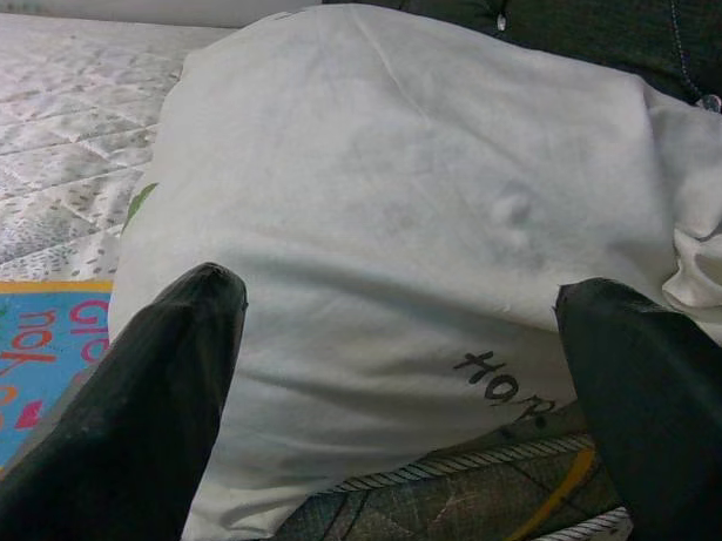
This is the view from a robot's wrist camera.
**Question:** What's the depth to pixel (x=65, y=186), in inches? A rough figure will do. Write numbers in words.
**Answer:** nineteen inches

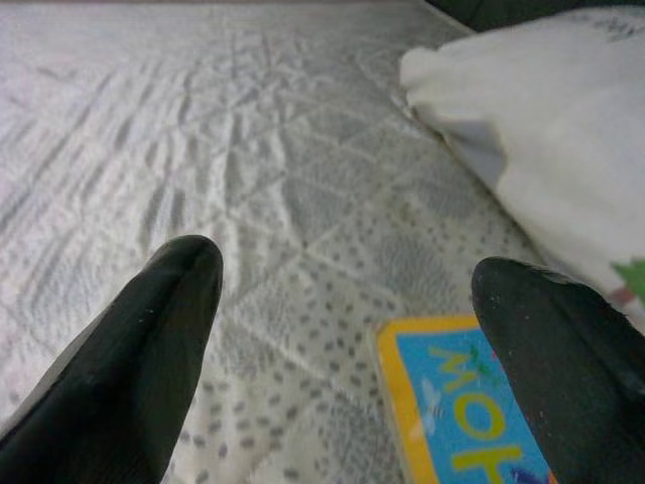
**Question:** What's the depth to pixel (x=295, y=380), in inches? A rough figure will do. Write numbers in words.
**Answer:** eleven inches

